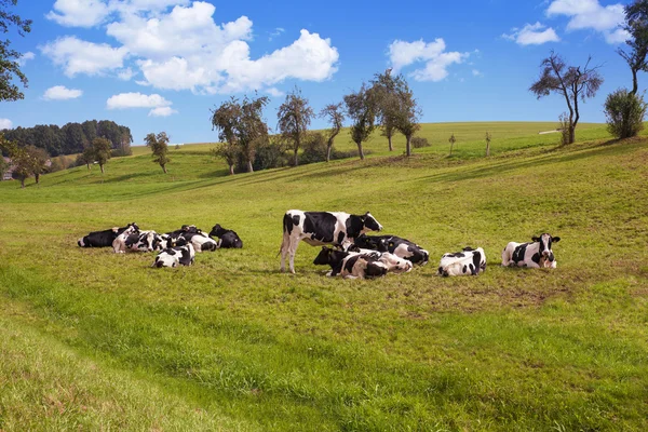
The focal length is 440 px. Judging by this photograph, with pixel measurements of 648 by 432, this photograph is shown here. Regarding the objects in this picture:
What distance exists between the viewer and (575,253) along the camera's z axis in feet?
47.6

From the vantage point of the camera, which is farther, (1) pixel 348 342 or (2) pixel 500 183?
(2) pixel 500 183

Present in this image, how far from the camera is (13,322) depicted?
9062mm

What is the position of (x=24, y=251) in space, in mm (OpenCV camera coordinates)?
(-10851, 1271, 15805)

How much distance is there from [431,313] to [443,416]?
144 inches

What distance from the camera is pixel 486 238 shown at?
18203 mm

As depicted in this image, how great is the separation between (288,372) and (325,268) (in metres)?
7.13

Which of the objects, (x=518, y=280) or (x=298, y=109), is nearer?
(x=518, y=280)

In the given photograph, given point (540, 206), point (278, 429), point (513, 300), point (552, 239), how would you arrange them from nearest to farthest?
point (278, 429), point (513, 300), point (552, 239), point (540, 206)

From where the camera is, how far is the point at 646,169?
2397cm

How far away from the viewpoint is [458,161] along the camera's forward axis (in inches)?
1813

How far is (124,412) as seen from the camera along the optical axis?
15.2ft

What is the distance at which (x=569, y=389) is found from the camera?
19.5ft

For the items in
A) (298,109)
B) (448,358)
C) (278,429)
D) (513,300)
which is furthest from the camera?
(298,109)

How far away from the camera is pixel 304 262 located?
1478cm

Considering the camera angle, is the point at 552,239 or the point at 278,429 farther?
the point at 552,239

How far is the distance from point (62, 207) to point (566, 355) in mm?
37230

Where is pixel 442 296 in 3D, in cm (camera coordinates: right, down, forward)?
(279, 190, 1029)

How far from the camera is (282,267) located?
1321 cm

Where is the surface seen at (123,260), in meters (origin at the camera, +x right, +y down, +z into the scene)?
(-6.79, 1.52, 14.80)

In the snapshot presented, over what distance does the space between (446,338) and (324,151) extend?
71408mm

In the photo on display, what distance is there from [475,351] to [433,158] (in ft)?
148

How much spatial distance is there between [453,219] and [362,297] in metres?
13.3
